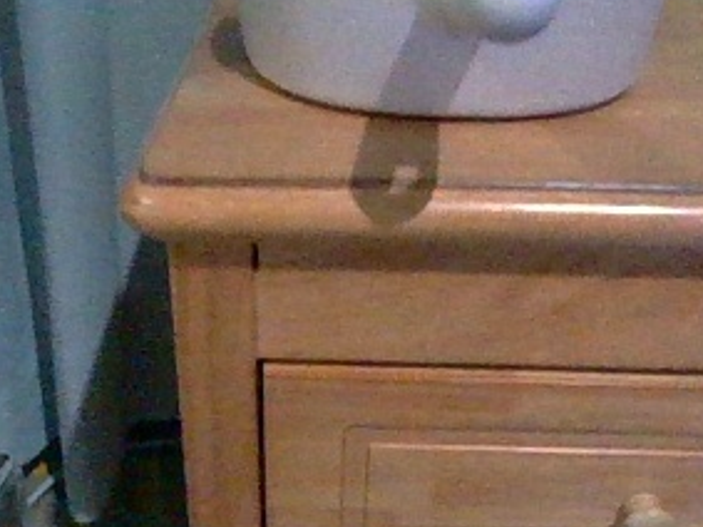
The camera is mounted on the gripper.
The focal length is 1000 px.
camera range gap the surface at 26,324 over the surface at 562,426 = 35cm
the surface at 331,364 distance from the surface at 88,217 = 35cm
larger camera distance the surface at 445,267 or the surface at 88,217 = the surface at 88,217
distance from camera to the surface at 580,381 = 45cm
distance from the surface at 580,381 to the surface at 386,132 = 14cm
the surface at 331,364 depth from viewpoint = 46cm
camera depth of the surface at 386,132 = 45cm
